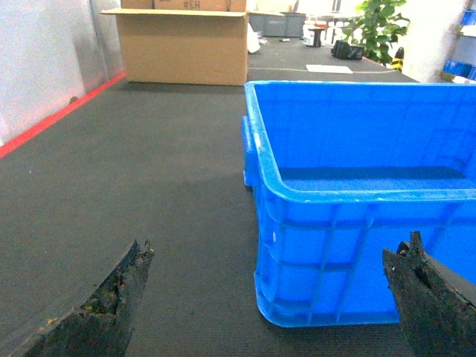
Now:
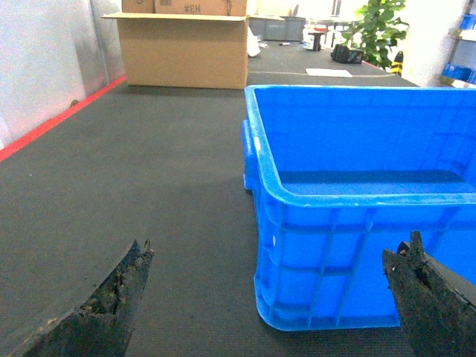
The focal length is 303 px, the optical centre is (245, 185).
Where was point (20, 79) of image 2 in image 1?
[19, 75]
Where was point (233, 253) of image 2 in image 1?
[234, 249]
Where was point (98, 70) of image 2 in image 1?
[97, 66]
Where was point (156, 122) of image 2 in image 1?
[156, 119]
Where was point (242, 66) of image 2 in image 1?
[241, 62]
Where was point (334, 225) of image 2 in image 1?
[334, 221]
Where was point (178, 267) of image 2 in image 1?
[178, 264]
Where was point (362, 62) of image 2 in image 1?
[363, 58]
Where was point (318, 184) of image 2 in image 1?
[318, 180]
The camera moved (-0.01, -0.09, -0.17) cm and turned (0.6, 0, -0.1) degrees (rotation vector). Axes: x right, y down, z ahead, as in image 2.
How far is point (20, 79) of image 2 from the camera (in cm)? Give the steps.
Match in image 1: (19, 75)
Lens distortion: small
Corrected for the turn = (19, 75) rotated by (-0.6, 0, 0.1) degrees = (20, 78)
Disparity in y = 78 - 79 = -1 px, too small to triangulate
Estimated depth ~ 75.1 cm
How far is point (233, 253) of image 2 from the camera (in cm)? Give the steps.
Match in image 1: (234, 249)
Lens distortion: small
Corrected for the turn = (234, 249) rotated by (-0.6, 0, 0.1) degrees = (234, 252)
Disparity in x = 234 - 233 = 1 px, too small to triangulate
Estimated depth ~ 40.7 cm
